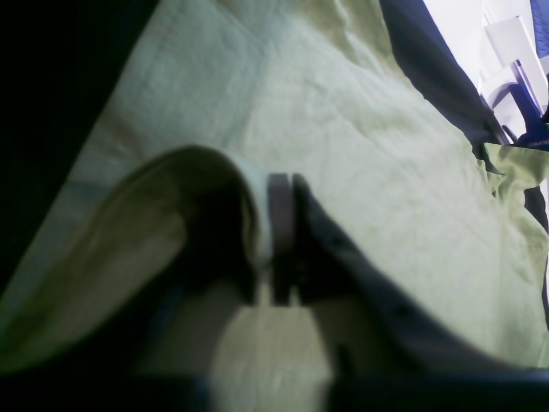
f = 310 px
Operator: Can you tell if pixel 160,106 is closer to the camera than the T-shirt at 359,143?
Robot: yes
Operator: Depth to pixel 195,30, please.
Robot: approx. 17.0 cm
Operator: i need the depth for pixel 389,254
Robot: approx. 25.4 cm
